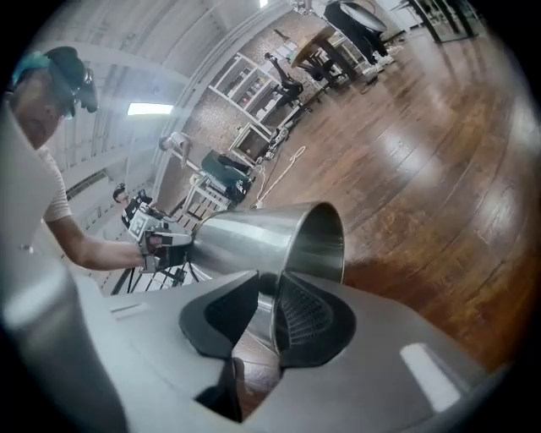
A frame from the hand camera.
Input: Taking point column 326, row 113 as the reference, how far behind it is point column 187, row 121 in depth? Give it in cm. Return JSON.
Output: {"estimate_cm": 175.5}
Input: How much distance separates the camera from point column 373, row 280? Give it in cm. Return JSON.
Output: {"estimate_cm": 18.9}
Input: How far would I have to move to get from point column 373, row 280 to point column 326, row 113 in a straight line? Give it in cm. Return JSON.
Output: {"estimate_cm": 135.5}
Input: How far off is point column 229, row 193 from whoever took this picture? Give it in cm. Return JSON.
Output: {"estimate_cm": 174.5}
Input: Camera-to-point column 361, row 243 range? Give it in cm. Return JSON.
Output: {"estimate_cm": 24.9}
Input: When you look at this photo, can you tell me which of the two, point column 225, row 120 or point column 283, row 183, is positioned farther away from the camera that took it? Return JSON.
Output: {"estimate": "point column 225, row 120"}
